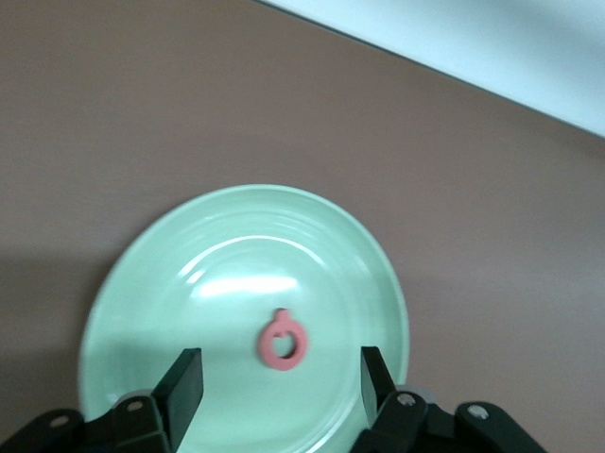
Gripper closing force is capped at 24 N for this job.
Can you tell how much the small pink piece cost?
No, the photo can't show what the pink piece cost.
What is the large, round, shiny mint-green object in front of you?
It is a mint-green plate.
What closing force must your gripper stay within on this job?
24 N
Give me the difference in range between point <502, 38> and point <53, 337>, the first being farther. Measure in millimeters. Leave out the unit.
115
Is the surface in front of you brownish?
Yes, it's brownish.
